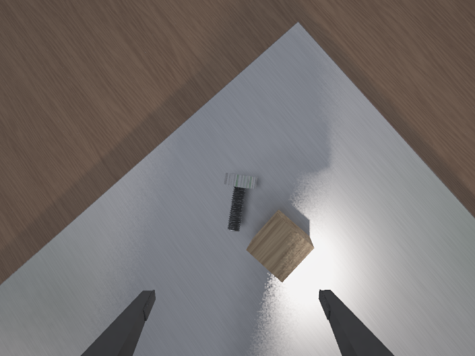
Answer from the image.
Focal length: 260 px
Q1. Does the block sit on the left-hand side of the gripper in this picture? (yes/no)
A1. No.

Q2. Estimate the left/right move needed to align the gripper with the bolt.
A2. Right 2 millimetres.

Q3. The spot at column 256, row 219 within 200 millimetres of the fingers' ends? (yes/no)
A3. Yes.

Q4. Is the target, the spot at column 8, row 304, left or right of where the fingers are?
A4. Left.

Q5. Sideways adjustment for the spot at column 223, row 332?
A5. Left 17 millimetres.

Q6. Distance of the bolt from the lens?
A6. About 302 millimetres.

